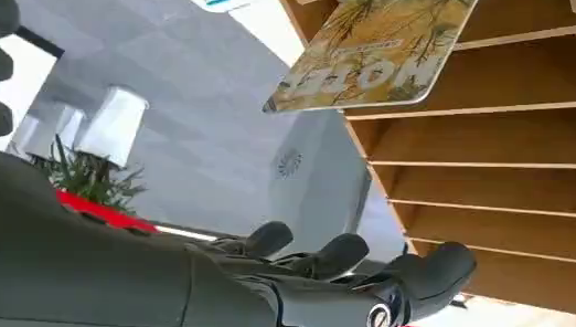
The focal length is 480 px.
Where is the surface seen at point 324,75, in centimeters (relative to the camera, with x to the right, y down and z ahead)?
(1.0, -2.3, 12.2)

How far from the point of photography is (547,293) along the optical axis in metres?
0.20

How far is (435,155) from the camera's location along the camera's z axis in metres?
0.18

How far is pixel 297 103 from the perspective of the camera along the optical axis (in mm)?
121

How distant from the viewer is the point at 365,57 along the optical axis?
0.12 metres

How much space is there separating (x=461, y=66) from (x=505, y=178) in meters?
0.05

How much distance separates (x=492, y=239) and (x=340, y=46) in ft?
0.41

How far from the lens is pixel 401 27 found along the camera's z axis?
11.7 cm

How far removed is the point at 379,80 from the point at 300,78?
0.03 m

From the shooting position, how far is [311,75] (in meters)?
0.13

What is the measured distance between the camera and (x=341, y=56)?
0.12 metres

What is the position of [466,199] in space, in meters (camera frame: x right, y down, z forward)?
(0.074, 0.015, 0.192)

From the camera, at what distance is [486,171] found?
0.20 m

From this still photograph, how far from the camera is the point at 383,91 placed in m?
0.10

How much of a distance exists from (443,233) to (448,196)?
1.16 inches

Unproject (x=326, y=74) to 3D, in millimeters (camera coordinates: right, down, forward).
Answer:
(10, -23, 122)

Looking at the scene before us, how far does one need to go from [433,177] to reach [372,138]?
0.03m
